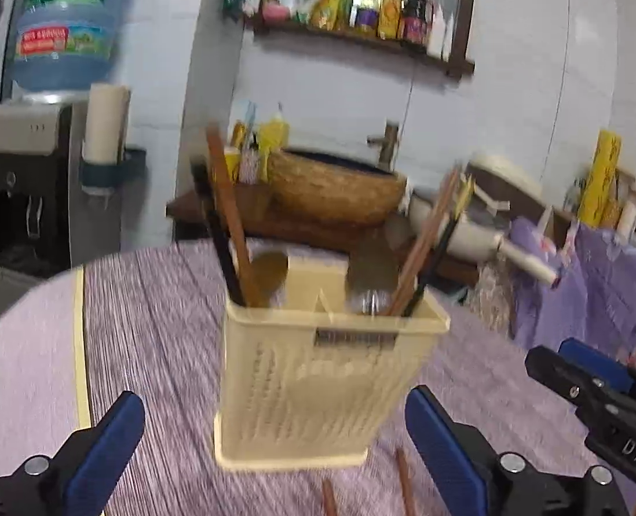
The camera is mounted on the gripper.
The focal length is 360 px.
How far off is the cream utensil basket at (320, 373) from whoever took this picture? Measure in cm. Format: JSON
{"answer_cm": 20.6}
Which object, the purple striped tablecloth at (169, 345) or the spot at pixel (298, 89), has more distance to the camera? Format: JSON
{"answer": "spot at pixel (298, 89)"}
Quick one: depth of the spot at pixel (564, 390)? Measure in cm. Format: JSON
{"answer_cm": 13.8}
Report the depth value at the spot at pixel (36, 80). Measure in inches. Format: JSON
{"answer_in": 20.9}
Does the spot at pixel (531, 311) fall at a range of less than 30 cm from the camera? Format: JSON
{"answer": false}
